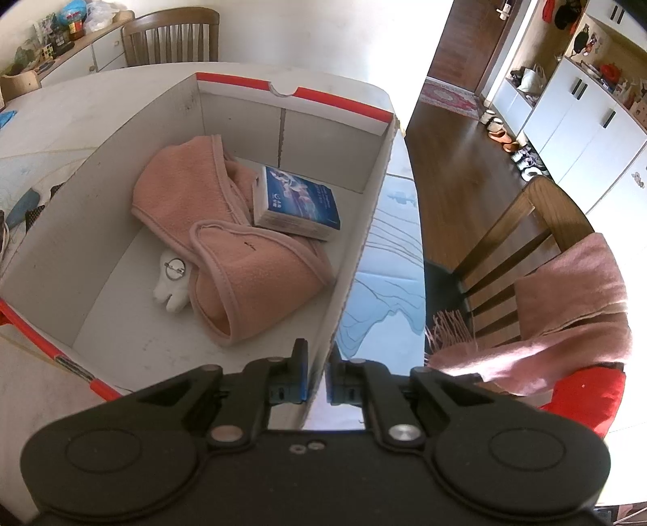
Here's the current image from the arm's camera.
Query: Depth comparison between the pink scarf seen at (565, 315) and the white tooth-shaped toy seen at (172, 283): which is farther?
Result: The pink scarf
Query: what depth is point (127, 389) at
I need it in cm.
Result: About 18.8 centimetres
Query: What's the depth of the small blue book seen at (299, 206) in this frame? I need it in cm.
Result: About 24.1 centimetres
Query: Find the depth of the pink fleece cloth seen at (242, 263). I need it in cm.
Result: About 19.1 centimetres
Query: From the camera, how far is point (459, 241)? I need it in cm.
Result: About 130.0 centimetres
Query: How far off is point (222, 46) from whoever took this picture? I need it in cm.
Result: About 91.3 centimetres
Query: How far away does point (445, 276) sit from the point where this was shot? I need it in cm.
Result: About 67.6 centimetres
